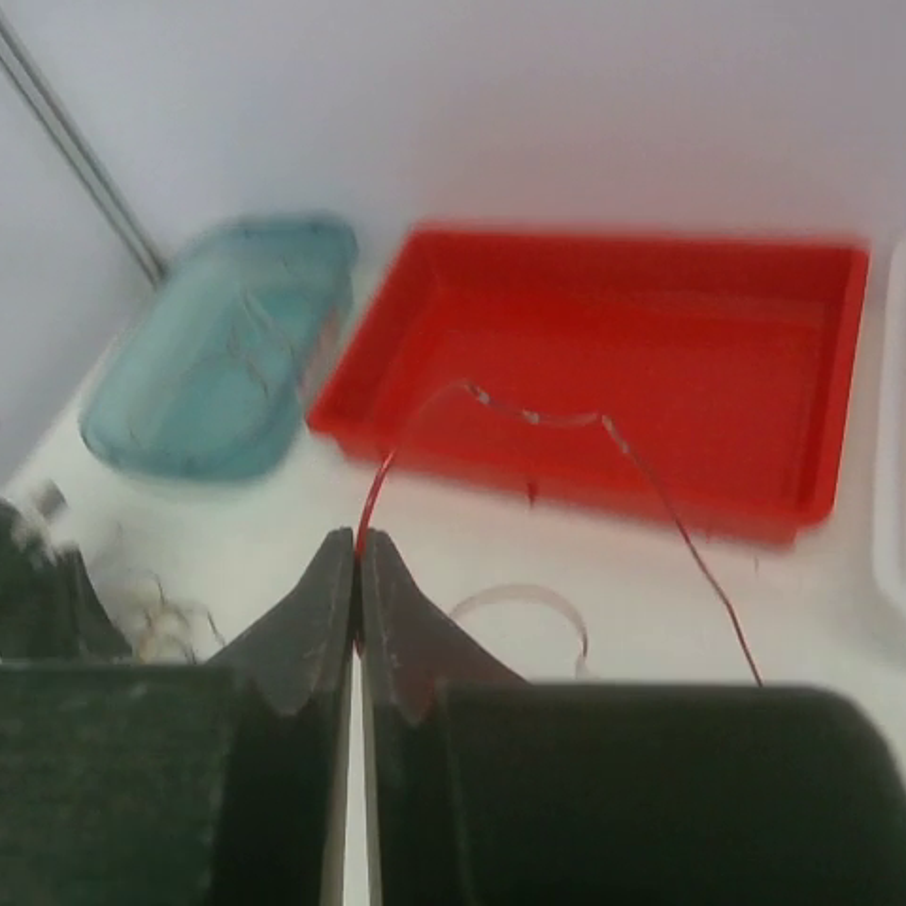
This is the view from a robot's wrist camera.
If the red plastic tray at x=712, y=344 were slid straight up to the top edge of the photo, would it still be in the left half?

no

Is the red plastic tray at x=712, y=344 neither left of the centre nor in the exact middle of the photo?

yes

